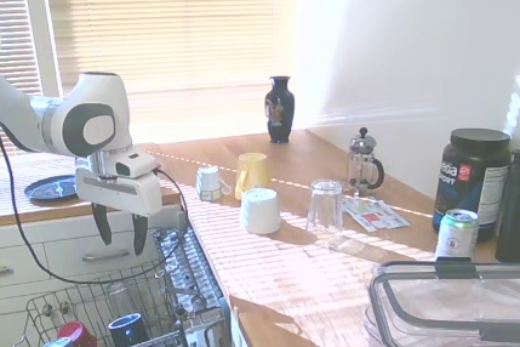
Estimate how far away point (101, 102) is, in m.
0.800
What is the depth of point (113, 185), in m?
0.903
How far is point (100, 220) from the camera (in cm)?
97.4
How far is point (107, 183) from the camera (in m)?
0.912
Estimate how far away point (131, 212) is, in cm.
90.9
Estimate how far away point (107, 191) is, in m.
0.916
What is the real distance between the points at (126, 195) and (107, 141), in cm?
12.6
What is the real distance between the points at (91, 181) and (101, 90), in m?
0.203
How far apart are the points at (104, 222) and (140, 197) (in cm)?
14.7
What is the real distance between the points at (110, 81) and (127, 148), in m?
0.122
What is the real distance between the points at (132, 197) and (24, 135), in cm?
21.4
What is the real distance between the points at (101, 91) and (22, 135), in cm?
15.1
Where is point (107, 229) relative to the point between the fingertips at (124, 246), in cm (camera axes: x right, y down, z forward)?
-3.6, -3.5, 0.8
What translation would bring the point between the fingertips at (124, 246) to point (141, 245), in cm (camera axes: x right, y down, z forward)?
3.9, -0.5, -3.4
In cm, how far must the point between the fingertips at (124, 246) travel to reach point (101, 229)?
6.0
